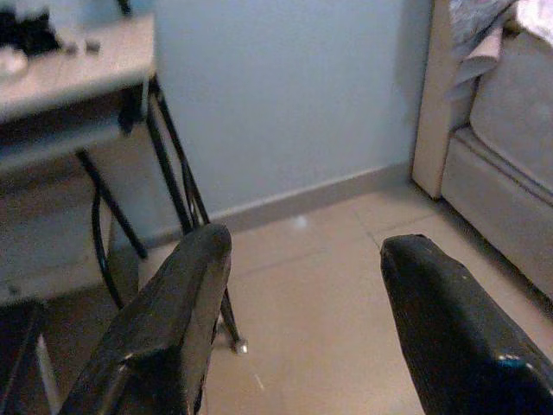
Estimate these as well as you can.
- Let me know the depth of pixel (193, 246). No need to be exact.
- ~8 centimeters
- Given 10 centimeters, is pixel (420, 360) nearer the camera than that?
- yes
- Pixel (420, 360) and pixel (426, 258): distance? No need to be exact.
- ~2 centimeters
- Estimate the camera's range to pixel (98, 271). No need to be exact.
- ~76 centimeters
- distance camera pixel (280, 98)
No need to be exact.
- ~93 centimeters
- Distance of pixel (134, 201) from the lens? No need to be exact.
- ~97 centimeters
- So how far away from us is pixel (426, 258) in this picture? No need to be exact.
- ~8 centimeters
